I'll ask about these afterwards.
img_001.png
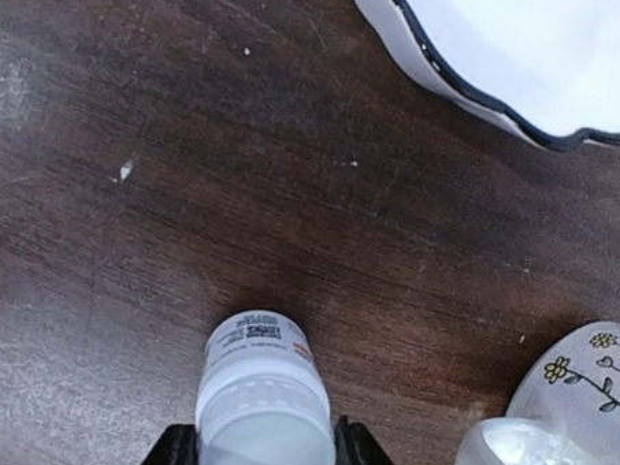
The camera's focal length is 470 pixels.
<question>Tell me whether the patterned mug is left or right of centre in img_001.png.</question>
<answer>right</answer>
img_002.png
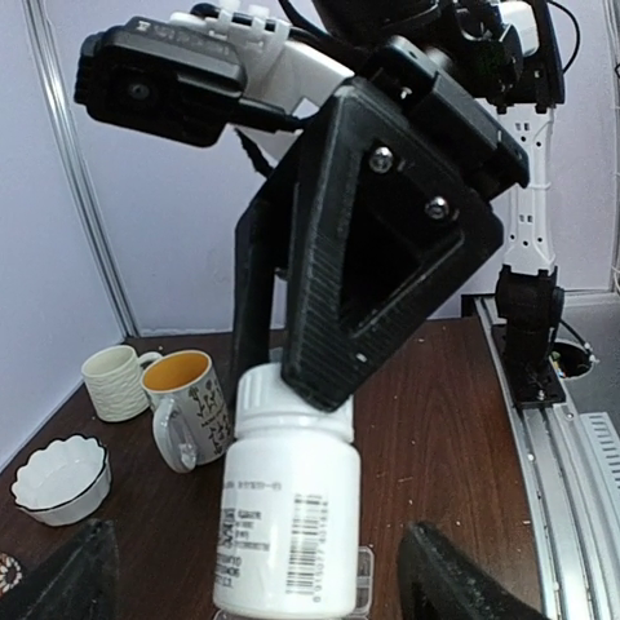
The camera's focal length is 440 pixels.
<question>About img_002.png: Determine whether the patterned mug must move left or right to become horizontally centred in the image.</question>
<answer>right</answer>
